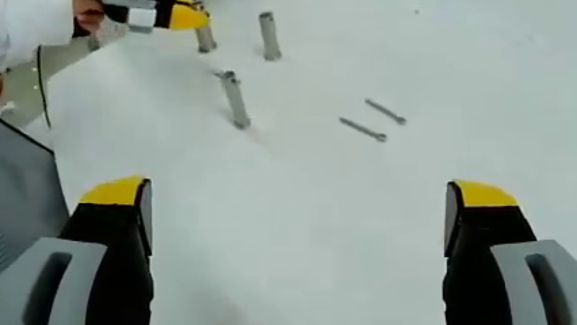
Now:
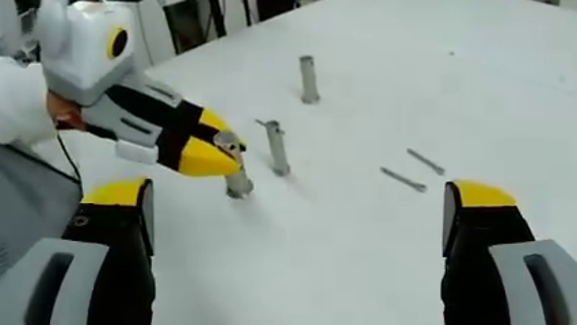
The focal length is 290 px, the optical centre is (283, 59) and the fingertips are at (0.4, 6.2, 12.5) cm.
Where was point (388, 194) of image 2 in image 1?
[348, 144]
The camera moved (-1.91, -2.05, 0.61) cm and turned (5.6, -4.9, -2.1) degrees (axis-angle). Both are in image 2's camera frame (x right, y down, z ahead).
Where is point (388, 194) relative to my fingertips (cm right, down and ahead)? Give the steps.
In image 1: (348, 144)
Lens distortion: too large to triangulate
Depth by eye ≈ 23.3 cm
Right of the camera ≈ 9.7 cm
Down from the camera ≈ 12.4 cm
Offset = (right, down, depth) − fingertips = (9.7, 12.4, 23.3) − (0.4, 6.2, 12.5) = (9.3, 6.2, 10.8) cm
Would closing now pinch that exact spot? no
